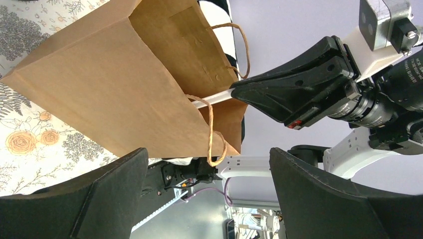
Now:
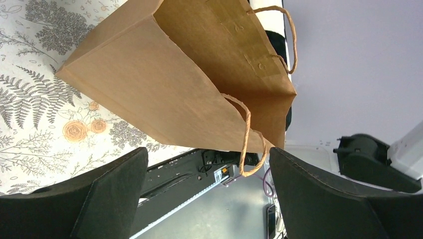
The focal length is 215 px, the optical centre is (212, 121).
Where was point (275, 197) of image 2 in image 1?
[233, 212]
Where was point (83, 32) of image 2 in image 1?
[36, 39]
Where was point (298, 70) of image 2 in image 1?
hidden
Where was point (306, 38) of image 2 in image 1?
[254, 62]
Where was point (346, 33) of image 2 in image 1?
[286, 58]
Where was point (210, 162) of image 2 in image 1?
[170, 177]
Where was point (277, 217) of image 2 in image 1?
[236, 232]
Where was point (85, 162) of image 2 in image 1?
[31, 177]
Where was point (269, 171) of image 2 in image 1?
[227, 185]
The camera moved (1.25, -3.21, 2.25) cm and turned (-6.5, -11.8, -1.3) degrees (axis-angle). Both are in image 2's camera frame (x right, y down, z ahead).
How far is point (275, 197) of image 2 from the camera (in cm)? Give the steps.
Match in image 1: (233, 212)
Lens distortion: small
Corrected for the turn = (233, 212) rotated by (6.5, 11.8, 1.3) degrees = (276, 188)
Parallax in y = 188 - 197 = -9 px, too small to triangulate
Depth ≈ 98.3 cm
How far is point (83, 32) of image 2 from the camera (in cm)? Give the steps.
Match in image 1: (36, 39)
Lens distortion: small
Corrected for the turn = (36, 39) rotated by (6.5, 11.8, 1.3) degrees = (96, 19)
Parallax in x = 96 - 83 = 13 px
Pixels from centre = 96 - 212 = -116 px
Depth = (focal length * move right - pixels from centre * move ahead) / parallax = (215 * 1.25 - (-116) * 2.25) / 13 = (268.75 - (-261)) / 13 = 529.75 / 13 = 40.8 cm
